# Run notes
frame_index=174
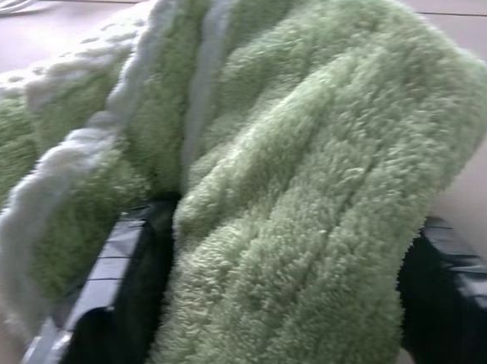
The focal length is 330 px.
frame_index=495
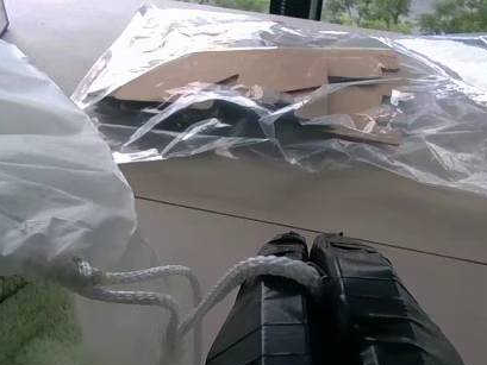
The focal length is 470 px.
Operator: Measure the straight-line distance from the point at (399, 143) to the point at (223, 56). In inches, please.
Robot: Somewhere around 5.2 inches.
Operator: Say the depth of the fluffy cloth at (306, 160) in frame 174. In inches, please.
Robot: Roughly 2.6 inches.
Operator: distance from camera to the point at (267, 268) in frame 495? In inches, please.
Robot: The camera is 2.9 inches from the point at (267, 268) in frame 495.
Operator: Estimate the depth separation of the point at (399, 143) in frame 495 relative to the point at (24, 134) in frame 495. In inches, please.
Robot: The gap is 5.3 inches.
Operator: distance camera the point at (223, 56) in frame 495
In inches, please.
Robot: It's 12.8 inches away.
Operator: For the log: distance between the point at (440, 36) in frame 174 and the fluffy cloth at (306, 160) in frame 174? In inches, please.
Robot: About 1.5 inches.
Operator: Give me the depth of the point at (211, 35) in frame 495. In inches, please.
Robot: Approximately 14.8 inches.
